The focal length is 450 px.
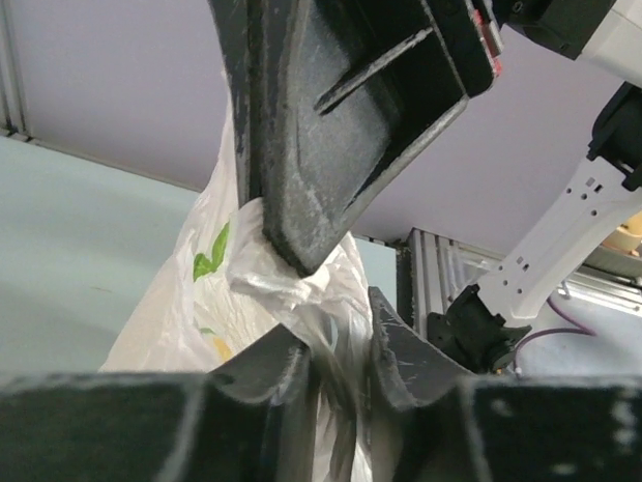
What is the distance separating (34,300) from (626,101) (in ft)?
2.134

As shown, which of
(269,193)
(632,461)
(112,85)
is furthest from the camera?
(112,85)

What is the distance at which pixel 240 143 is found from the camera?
9.6 centimetres

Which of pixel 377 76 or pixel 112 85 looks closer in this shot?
pixel 377 76

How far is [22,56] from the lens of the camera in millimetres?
736

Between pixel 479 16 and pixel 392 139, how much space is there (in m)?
0.046

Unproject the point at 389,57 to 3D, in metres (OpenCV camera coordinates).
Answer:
(0.018, -0.048, 0.115)

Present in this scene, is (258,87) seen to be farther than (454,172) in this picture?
No

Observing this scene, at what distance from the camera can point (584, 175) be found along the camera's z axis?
41.7 centimetres

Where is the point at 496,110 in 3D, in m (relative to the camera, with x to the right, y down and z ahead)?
(0.277, -0.206, 0.684)

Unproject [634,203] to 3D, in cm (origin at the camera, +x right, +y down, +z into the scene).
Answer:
(29.0, -3.4, 39.1)

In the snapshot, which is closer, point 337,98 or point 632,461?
point 632,461

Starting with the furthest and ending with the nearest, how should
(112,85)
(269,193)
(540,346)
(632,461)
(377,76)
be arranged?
(112,85) > (540,346) > (377,76) > (269,193) > (632,461)

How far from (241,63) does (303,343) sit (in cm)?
6.4

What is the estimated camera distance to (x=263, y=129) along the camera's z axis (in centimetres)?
9.1

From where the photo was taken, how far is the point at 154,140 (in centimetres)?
79.8

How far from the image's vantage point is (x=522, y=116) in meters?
0.684

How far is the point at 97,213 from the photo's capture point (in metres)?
0.666

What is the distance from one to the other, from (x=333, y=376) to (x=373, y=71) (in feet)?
0.247

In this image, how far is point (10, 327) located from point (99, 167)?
1.058ft

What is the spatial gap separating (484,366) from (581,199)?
0.224 m

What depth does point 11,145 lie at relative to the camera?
72.5cm

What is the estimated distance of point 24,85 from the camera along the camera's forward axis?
0.766 meters
